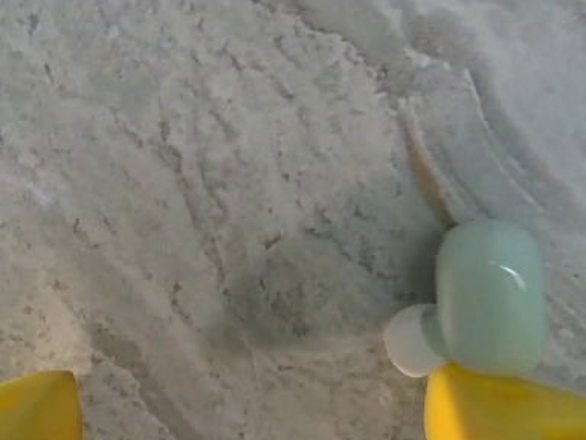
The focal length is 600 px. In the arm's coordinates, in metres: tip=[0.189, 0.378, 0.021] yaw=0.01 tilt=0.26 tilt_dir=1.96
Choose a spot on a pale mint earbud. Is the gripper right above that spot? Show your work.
Pale mint earbud: at (486, 321)
Spot straight below the gripper: (255, 380)
Gap right in the image ≈ 0.034 m
Gap up in the image ≈ 0.014 m
Image right, in the arm's axes = (cos(yaw), sin(yaw)) = (cos(0.01), sin(0.01)) = (1.000, 0.010)
Image up, in the arm's axes = (-sin(yaw), cos(yaw)) = (-0.010, 1.000)
Move = gap right × image right + gap up × image up = 0.034 × (1.000, 0.010) + 0.014 × (-0.010, 1.000) = (0.034, 0.014) m
Goal = tip + move = (0.189, 0.378) + (0.034, 0.014) = (0.223, 0.392) m
Distance to move = √(0.034² + 0.014²) = 0.037 m
Lined up (within 0.02 m)? 0.037 ≥ 0.02, so no
